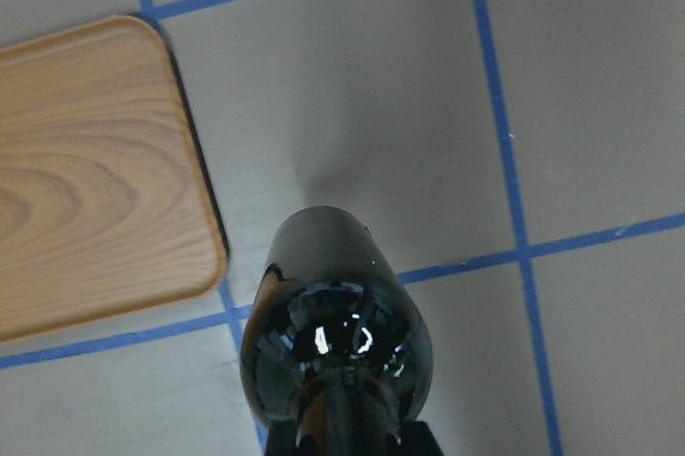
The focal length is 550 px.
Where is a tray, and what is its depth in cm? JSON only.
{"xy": [40, 196], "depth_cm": 45.1}
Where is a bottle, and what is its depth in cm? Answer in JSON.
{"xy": [332, 328], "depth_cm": 19.1}
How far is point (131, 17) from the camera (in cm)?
42.0
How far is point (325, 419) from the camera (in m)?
0.158
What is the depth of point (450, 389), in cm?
46.4
